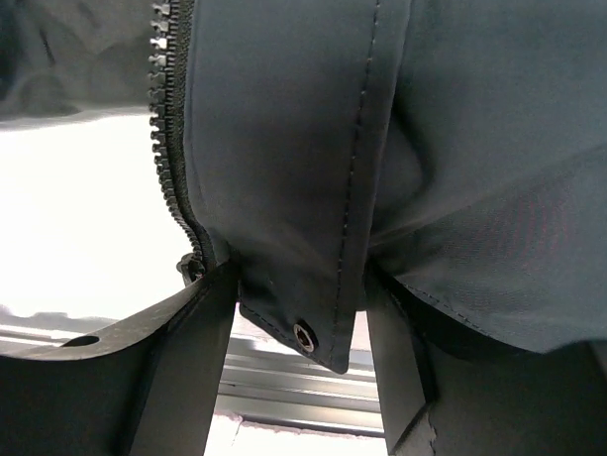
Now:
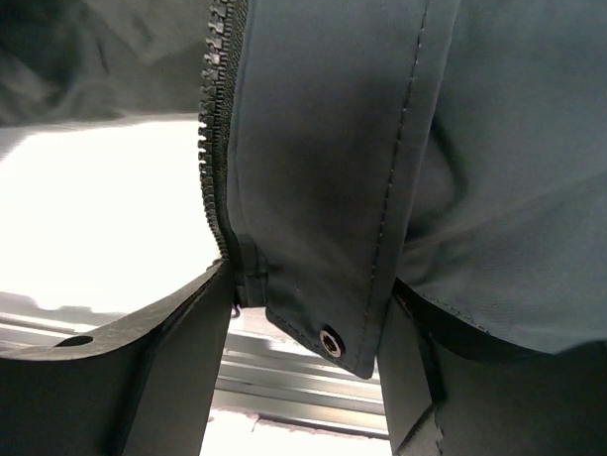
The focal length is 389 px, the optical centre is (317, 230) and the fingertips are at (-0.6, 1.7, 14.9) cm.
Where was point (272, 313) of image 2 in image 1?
[246, 307]
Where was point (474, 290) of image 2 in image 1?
[451, 278]
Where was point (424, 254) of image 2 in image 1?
[398, 244]
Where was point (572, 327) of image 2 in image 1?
[554, 314]
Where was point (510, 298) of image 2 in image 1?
[488, 285]
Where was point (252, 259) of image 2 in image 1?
[224, 252]
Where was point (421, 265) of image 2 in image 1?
[397, 255]
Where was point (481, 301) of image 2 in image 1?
[459, 289]
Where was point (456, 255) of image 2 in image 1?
[431, 244]
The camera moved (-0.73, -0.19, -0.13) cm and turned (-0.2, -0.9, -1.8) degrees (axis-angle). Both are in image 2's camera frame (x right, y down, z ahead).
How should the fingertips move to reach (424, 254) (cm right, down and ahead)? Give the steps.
In image 1: (398, 244)
Lens distortion: small
Without the rotation = (398, 244) rotated by (0.2, 0.9, 1.8) degrees = (404, 245)
Parallax in x = 404 − 424 = -20 px
Pixels from centre = 404 − 317 = 87 px
Depth = (focal length × move right − pixels from centre × move ahead) / parallax = (389 × (-0.73) − 87 × (-0.13)) / (-20) = (-283.97 − (-11.31)) / (-20) = -272.66 / (-20) = 13.6 cm
Right of the camera = (x − centre x) × depth / focal length = (424 − 317) × 13.6 / 389 = 3.7 cm
Down from the camera = (y − centre y) × depth / focal length = (254 − 230) × 13.6 / 389 = 0.8 cm
From the fingertips = (right, down, depth) − fingertips = (3.7, 0.8, 13.6) − (-0.6, 1.7, 14.9) = (4.3, -0.9, -1.3) cm
Between the fingers? maybe
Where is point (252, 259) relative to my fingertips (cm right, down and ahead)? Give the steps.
In image 1: (224, 252)
Lens distortion: small
Without the rotation = (224, 252) rotated by (0.2, 0.9, 1.8) degrees = (230, 248)
Parallax in x = 230 − 252 = -22 px
Pixels from centre = 230 − 317 = -87 px
Depth = (focal length × move right − pixels from centre × move ahead) / parallax = (389 × (-0.73) − (-87) × (-0.13)) / (-22) = (-283.97 − 11.31) / (-22) = -295.28 / (-22) = 13.4 cm
Right of the camera = (x − centre x) × depth / focal length = (252 − 317) × 13.4 / 389 = -2.2 cm
Down from the camera = (y − centre y) × depth / focal length = (259 − 230) × 13.4 / 389 = 1.0 cm
From the fingertips = (right, down, depth) − fingertips = (-2.2, 1.0, 13.4) − (-0.6, 1.7, 14.9) = (-1.6, -0.7, -1.5) cm
Between the fingers? maybe
